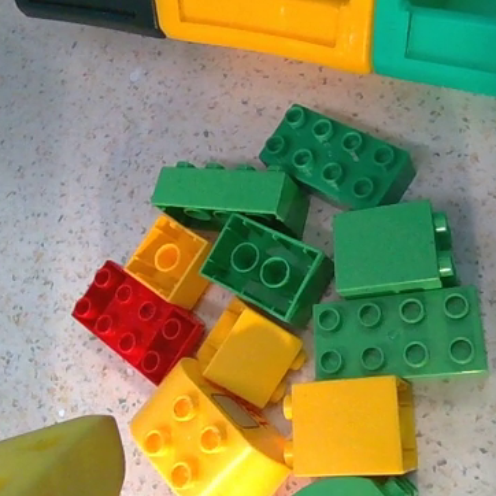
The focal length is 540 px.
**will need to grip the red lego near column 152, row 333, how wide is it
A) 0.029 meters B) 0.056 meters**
A

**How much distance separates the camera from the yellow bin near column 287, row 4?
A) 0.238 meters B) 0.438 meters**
A

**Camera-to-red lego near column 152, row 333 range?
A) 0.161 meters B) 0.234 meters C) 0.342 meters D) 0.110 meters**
B

